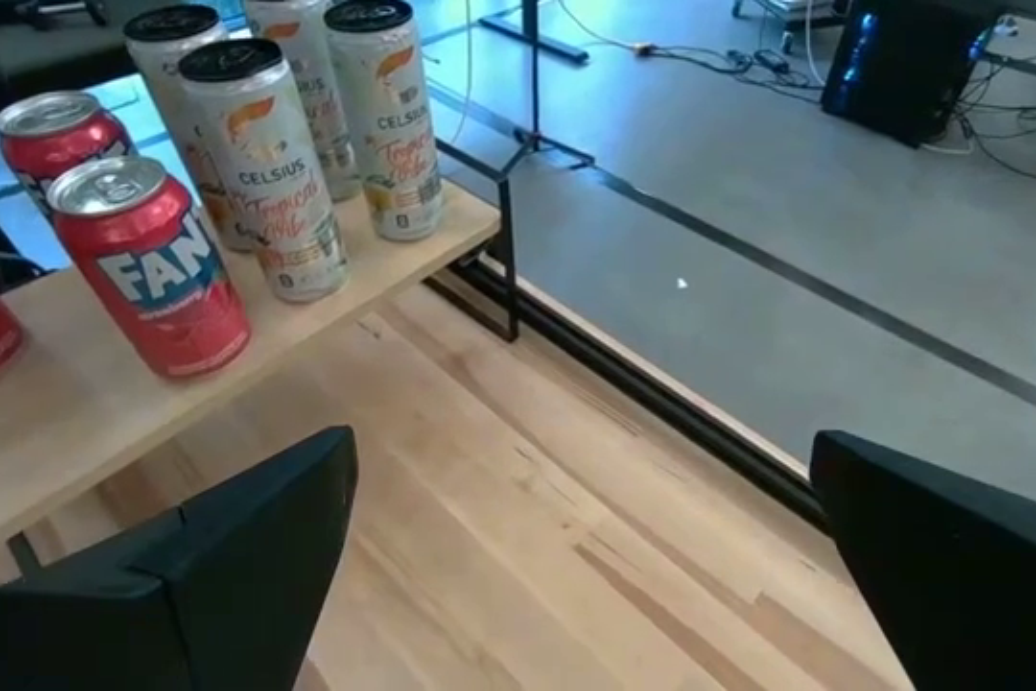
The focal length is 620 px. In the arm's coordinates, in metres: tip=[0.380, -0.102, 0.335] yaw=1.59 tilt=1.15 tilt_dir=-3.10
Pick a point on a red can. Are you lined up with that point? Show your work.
Red can: at (58, 131)
Spot straight below the gripper: below the image
Error right in the image ≈ -0.290 m
Error up in the image ≈ 0.269 m
Image right, in the arm's axes = (cos(yaw), sin(yaw)) = (cos(1.59), sin(1.59)) = (-0.019, 1.000)
Image up, in the arm's axes = (-sin(yaw), cos(yaw)) = (-1.000, -0.019)
Move = error right × image right + error up × image up = -0.290 × (-0.019, 1.000) + 0.269 × (-1.000, -0.019) = (-0.263, -0.295) m
New position = tip + move = (0.380, -0.102) + (-0.263, -0.295) = (0.117, -0.397) m
Distance to move = √((-0.263)² + (-0.295)²) = 0.395 m
Lined up (within 0.02 m)? 0.395 ≥ 0.02, so no
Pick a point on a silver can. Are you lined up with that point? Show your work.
Silver can: at (236, 70)
Spot straight below the gripper: below the image
Error right in the image ≈ -0.172 m
Error up in the image ≈ 0.265 m
Image right, in the arm's axes = (cos(yaw), sin(yaw)) = (cos(1.59), sin(1.59)) = (-0.019, 1.000)
Image up, in the arm's axes = (-sin(yaw), cos(yaw)) = (-1.000, -0.019)
Move = error right × image right + error up × image up = -0.172 × (-0.019, 1.000) + 0.265 × (-1.000, -0.019) = (-0.262, -0.177) m
New position = tip + move = (0.380, -0.102) + (-0.262, -0.177) = (0.118, -0.279) m
Distance to move = √((-0.262)² + (-0.177)²) = 0.316 m
Lined up (within 0.02 m)? 0.316 ≥ 0.02, so no
